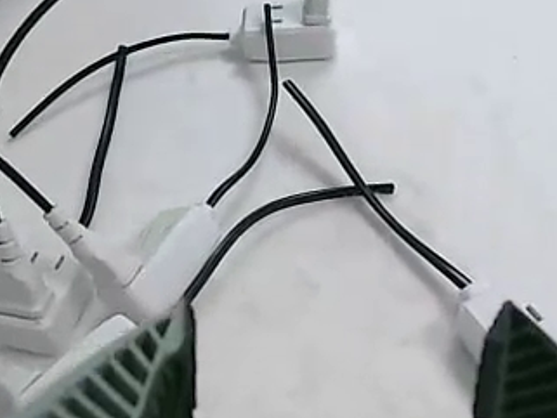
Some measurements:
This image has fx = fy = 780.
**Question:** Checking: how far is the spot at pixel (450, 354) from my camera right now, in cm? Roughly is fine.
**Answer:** 31

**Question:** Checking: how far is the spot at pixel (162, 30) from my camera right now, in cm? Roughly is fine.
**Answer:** 47

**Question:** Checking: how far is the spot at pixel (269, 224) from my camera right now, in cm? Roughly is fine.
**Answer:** 37

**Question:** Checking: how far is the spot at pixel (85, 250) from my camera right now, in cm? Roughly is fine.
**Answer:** 33

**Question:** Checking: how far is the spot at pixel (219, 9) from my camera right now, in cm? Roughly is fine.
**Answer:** 48

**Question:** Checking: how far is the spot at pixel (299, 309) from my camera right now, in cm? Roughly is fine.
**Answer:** 34

